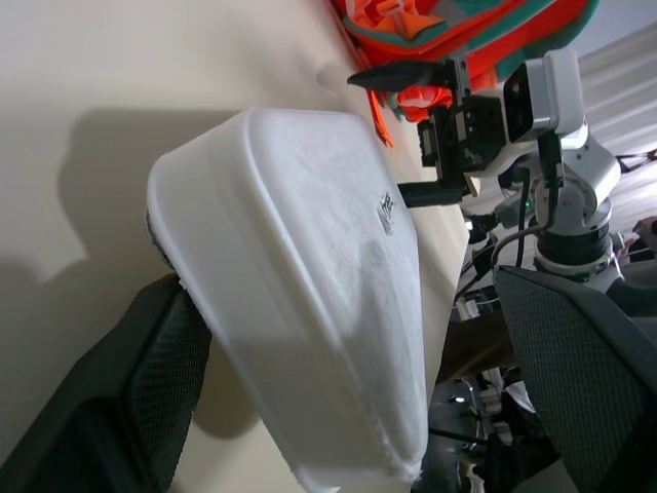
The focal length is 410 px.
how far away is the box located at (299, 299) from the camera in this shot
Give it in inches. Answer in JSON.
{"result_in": 2.8}
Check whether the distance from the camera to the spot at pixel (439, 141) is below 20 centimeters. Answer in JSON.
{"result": false}
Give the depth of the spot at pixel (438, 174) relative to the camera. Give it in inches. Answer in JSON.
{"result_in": 11.6}
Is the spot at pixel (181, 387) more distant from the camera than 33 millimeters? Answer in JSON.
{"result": true}
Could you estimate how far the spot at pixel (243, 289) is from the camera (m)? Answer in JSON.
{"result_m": 0.073}
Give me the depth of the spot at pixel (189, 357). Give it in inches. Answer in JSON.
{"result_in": 3.1}
